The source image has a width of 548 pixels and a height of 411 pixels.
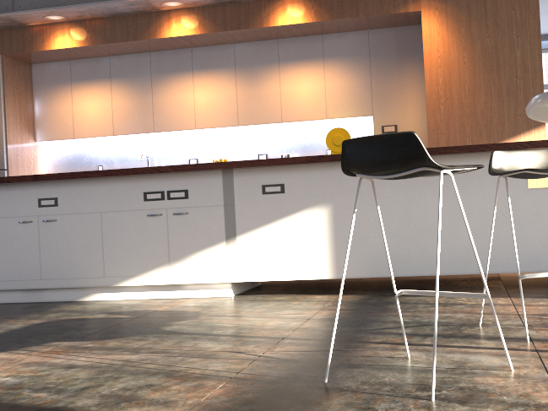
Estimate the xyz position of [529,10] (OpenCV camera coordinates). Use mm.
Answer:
(2362, -1803, 6822)

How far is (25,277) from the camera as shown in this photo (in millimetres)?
5743

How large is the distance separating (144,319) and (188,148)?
4265 mm

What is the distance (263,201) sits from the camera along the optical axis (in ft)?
17.3

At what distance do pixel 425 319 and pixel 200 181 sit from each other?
2187 millimetres

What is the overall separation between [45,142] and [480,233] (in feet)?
18.5

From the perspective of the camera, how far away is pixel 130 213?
5530 mm

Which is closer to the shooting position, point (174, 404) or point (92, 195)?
point (174, 404)

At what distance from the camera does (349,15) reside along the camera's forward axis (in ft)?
23.8

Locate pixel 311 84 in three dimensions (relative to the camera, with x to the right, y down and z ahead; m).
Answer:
(0.40, -1.28, 7.90)

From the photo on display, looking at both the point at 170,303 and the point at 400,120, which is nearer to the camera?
the point at 170,303

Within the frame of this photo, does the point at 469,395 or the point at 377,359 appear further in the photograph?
the point at 377,359

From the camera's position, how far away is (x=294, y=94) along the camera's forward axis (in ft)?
26.1

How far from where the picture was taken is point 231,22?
7544mm

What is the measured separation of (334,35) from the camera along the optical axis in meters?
7.84

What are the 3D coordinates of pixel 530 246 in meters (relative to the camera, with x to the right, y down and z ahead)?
(1.68, 0.27, 4.84)

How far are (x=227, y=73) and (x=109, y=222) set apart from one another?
307cm

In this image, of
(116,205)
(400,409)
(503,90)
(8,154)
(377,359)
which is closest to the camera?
(400,409)

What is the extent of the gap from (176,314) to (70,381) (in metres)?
1.76

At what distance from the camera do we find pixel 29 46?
8.10 m

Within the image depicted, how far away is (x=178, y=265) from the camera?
5.44m

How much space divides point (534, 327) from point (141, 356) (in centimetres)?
177

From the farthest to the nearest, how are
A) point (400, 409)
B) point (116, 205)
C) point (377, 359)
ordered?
1. point (116, 205)
2. point (377, 359)
3. point (400, 409)
